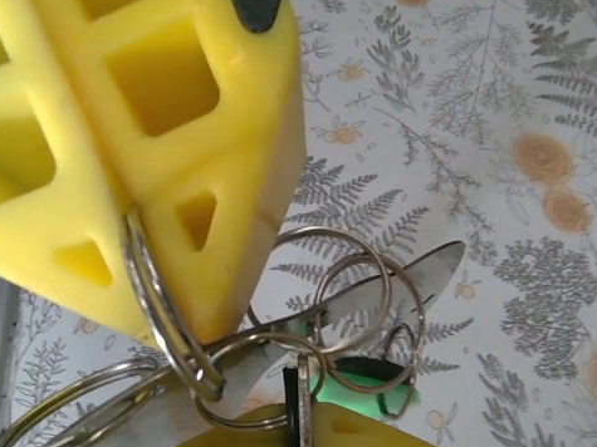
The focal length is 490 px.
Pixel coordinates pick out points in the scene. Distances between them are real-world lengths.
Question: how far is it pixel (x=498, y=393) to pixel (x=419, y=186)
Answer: About 12.8 centimeters

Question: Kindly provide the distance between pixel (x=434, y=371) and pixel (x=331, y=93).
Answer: About 19.6 centimeters

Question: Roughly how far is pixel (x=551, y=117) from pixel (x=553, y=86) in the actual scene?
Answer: About 3.2 centimeters

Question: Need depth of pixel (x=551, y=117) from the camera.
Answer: About 34.3 centimeters

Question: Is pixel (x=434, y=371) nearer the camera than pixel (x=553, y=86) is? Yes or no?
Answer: Yes

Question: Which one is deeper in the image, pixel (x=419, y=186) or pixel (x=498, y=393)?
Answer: Pixel (x=419, y=186)

